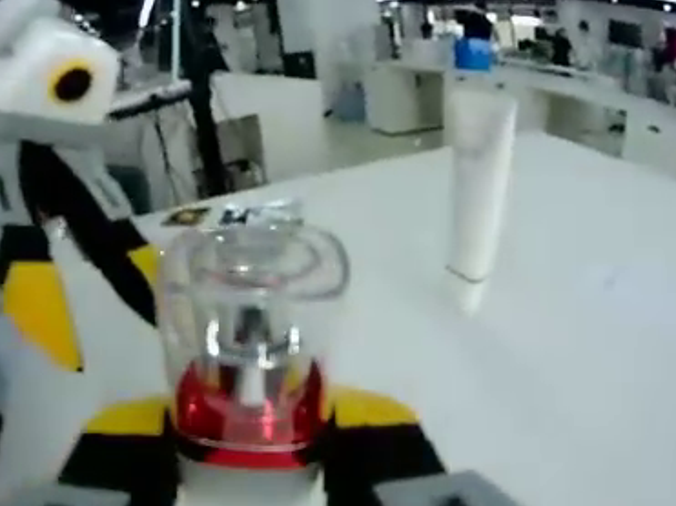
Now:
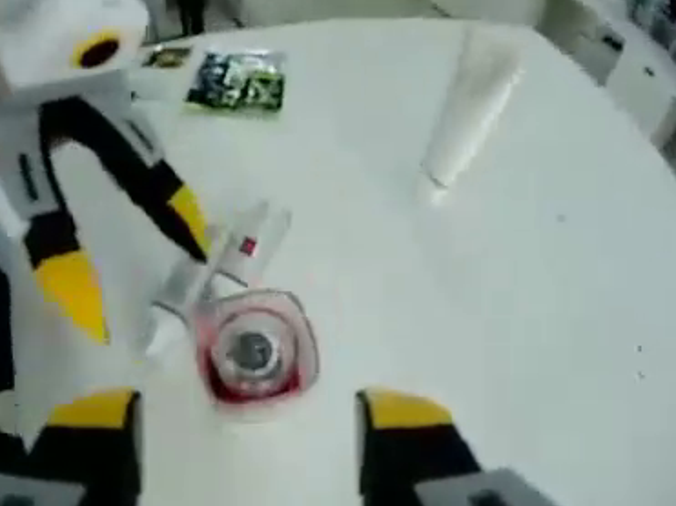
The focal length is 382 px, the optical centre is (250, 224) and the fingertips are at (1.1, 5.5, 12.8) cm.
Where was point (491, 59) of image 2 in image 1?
[484, 117]
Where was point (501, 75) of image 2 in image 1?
[495, 126]
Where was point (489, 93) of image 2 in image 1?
[492, 149]
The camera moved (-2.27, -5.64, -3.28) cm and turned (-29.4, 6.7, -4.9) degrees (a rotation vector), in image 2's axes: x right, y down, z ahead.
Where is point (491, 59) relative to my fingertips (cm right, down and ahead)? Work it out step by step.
Same point in image 1: (484, 117)
Lens distortion: too large to triangulate
Depth ≈ 22.7 cm
Right of the camera ≈ 18.2 cm
Down from the camera ≈ -12.6 cm
From the fingertips = (right, down, depth) - fingertips = (18.2, -12.6, 22.7) - (1.1, 5.5, 12.8) = (17.1, -18.1, 9.9) cm
Would the fingertips close on that exact spot? no
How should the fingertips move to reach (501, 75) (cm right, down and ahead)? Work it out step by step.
Same point in image 1: (495, 126)
Lens distortion: too large to triangulate
Depth ≈ 22.4 cm
Right of the camera ≈ 18.8 cm
Down from the camera ≈ -11.2 cm
From the fingertips = (right, down, depth) - fingertips = (18.8, -11.2, 22.4) - (1.1, 5.5, 12.8) = (17.7, -16.7, 9.6) cm
Would the fingertips close on that exact spot? no
